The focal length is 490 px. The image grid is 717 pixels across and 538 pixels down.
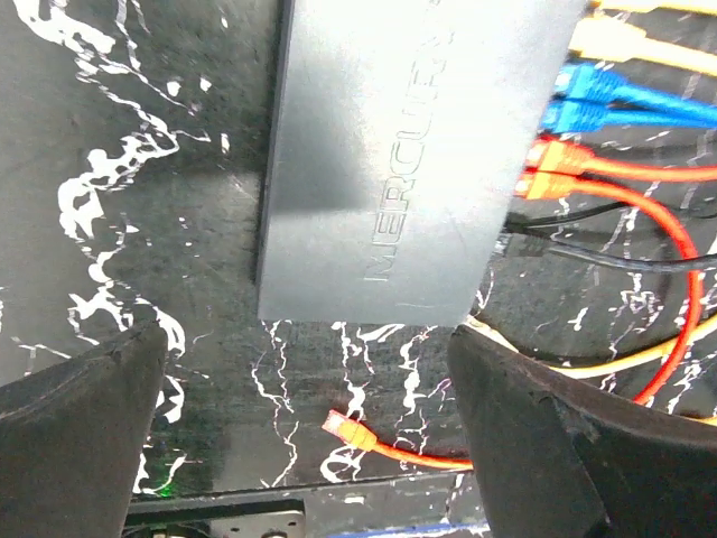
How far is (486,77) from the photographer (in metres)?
0.177

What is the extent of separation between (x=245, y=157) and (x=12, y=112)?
8.8cm

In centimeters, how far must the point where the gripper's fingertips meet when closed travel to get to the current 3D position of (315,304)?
6.6

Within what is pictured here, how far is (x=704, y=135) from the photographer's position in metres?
0.240

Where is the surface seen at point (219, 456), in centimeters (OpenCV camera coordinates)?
(-8.6, 11.6, 29.1)

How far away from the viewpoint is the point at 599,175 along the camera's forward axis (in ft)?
0.784

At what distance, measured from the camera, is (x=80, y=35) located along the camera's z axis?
16.2 cm

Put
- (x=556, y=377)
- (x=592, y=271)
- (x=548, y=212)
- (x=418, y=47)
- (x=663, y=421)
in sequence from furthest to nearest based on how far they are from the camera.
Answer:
(x=592, y=271) → (x=548, y=212) → (x=418, y=47) → (x=556, y=377) → (x=663, y=421)

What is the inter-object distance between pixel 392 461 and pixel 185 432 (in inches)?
5.45

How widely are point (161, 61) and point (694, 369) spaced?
36.4cm

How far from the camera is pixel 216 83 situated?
18.0 cm

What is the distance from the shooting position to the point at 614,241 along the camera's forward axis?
0.864ft

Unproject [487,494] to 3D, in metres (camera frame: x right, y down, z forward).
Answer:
(0.031, 0.055, 0.119)

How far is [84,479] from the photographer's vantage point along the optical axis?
92 millimetres

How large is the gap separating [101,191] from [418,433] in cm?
23.6

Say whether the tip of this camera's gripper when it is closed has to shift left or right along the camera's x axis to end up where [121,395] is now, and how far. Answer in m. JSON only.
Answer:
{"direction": "left", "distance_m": 0.040}

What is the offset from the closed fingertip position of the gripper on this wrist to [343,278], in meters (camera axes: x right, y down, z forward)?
(0.010, -0.015, 0.061)

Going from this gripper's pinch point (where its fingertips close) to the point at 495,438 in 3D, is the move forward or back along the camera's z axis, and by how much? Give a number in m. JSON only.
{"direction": "back", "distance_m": 0.034}

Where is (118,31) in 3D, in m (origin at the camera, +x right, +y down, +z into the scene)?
(-0.085, -0.084, 0.164)

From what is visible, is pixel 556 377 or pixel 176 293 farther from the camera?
pixel 176 293

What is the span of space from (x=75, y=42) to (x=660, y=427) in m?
0.198

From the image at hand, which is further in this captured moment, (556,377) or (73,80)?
(73,80)

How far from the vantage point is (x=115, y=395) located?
0.349ft

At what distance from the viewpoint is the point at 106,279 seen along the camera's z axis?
0.213m

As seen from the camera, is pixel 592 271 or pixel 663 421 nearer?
pixel 663 421

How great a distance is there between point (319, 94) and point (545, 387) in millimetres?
120

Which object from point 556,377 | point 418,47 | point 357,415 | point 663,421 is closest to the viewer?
point 663,421
